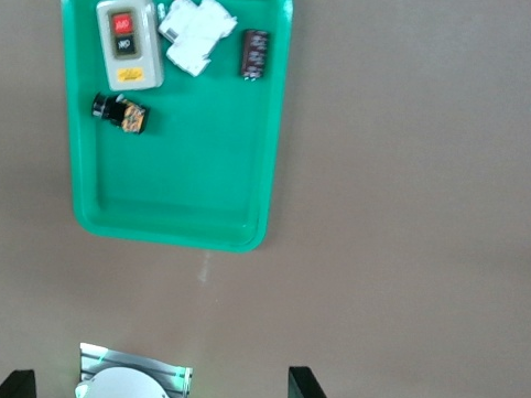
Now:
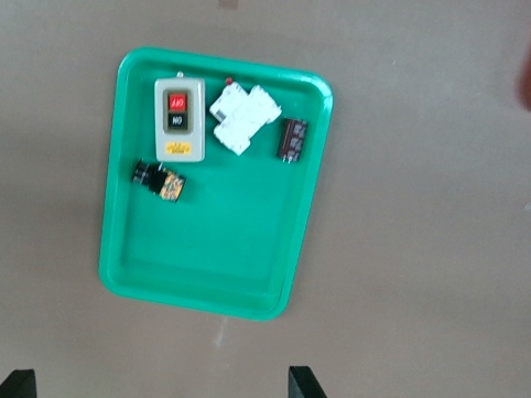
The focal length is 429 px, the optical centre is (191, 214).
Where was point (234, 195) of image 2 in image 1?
[200, 122]
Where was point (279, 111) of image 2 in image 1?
[233, 23]
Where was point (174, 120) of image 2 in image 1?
[121, 44]
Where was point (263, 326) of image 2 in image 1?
[247, 259]
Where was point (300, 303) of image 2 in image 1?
[282, 233]
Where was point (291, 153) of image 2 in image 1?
[252, 69]
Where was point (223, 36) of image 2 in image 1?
out of view
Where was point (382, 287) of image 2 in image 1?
[369, 210]
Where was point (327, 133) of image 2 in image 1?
[293, 43]
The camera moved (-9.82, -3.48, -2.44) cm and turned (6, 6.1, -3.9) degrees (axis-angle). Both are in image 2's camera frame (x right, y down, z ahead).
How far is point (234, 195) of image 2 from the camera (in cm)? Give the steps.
Match in image 1: (200, 122)
Lens distortion: small
With the camera's turn undone = (200, 122) rotated by (-6, -6.1, 3.9) degrees = (159, 167)
Disparity in x = 159 − 234 = -75 px
Pixels from centre = 159 − 191 = -32 px
Depth = (focal length × move right − pixels from centre × move ahead) ÷ disparity = (429 × (-9.82) − (-32) × (-2.44)) ÷ (-75) = (-4212.78 − 78.08) ÷ (-75) = -4290.86 ÷ (-75) = 57.2 cm
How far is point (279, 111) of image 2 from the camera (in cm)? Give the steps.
Match in image 1: (233, 23)
Lens distortion: small
With the camera's turn undone = (233, 23) rotated by (-6, -6.1, 3.9) degrees = (197, 77)
Disparity in x = 197 − 279 = -82 px
Pixels from centre = 197 − 191 = 6 px
Depth = (focal length × move right − pixels from centre × move ahead) ÷ disparity = (429 × (-9.82) − 6 × (-2.44)) ÷ (-82) = (-4212.78 − (-14.64)) ÷ (-82) = -4198.14 ÷ (-82) = 51.2 cm
